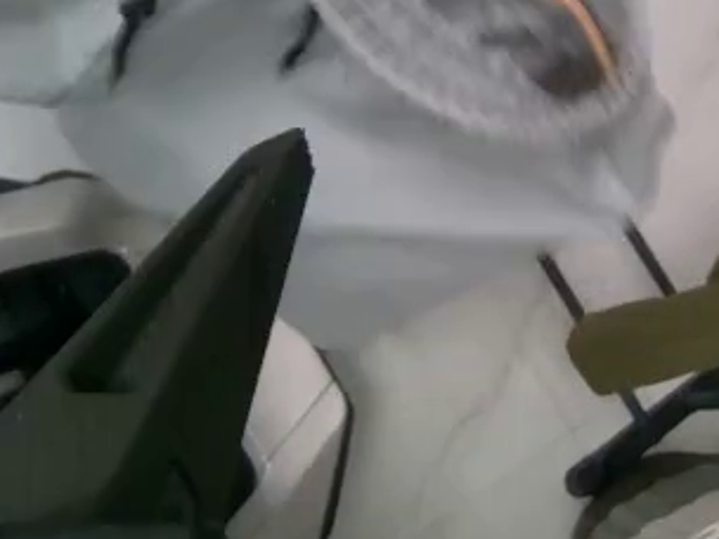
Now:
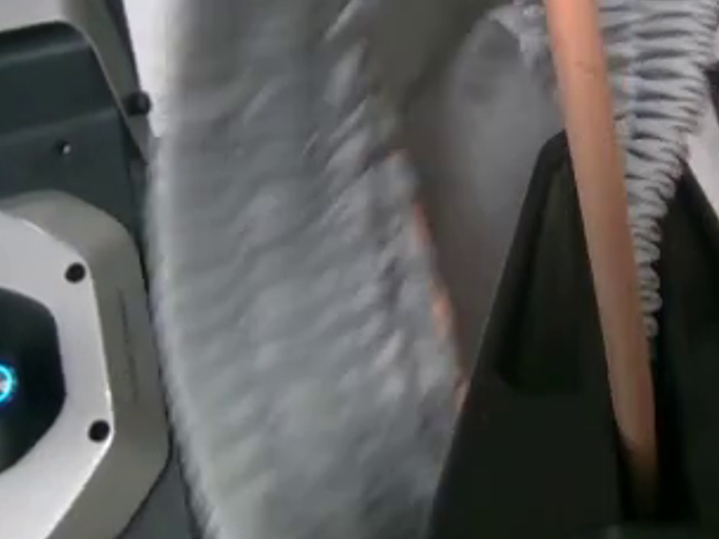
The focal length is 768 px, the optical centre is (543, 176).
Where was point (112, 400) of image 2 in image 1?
out of view
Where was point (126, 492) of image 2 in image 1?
out of view
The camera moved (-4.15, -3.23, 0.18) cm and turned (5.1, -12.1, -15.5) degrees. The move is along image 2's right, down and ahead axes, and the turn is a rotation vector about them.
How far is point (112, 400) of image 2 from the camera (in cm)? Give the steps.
Same point in image 1: out of view, so can't triangulate
Estimated depth ≈ 28.0 cm
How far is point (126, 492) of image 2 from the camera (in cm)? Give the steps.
Same point in image 1: out of view, so can't triangulate
Estimated depth ≈ 28.3 cm
